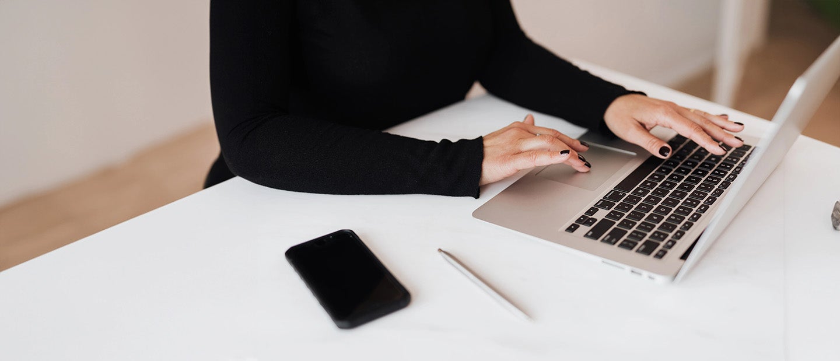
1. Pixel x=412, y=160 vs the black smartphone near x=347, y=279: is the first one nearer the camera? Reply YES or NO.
NO
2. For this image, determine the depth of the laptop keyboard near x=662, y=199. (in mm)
Maybe 1071 mm.
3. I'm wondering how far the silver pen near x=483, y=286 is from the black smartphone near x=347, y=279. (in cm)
My estimate is 14.6 cm.
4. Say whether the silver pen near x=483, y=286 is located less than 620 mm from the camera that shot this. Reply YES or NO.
NO
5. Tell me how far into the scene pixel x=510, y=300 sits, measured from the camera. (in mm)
Somewhere near 941 mm.
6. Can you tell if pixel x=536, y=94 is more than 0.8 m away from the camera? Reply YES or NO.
YES
